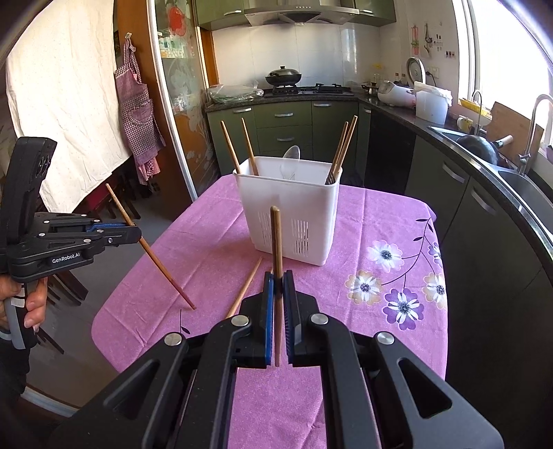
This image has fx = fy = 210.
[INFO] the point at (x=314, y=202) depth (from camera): 261 mm
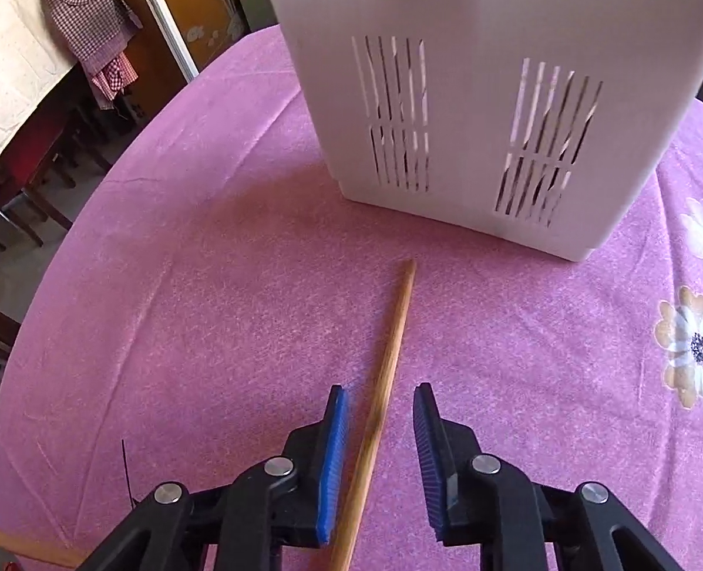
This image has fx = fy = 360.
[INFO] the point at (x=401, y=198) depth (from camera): 166 mm
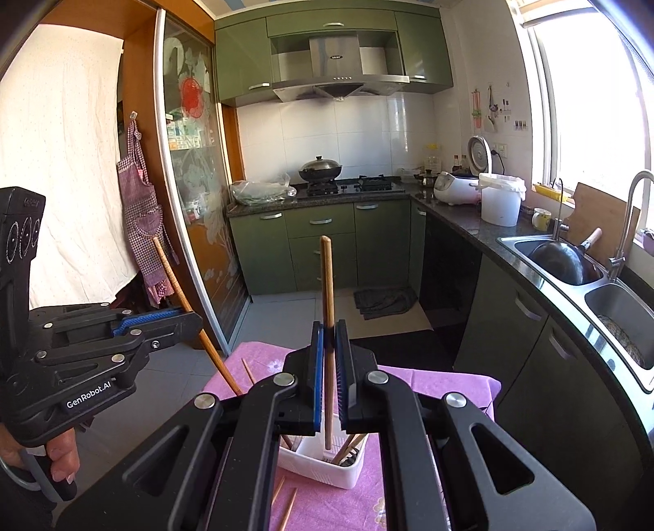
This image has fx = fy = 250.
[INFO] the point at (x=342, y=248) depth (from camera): 1798 mm
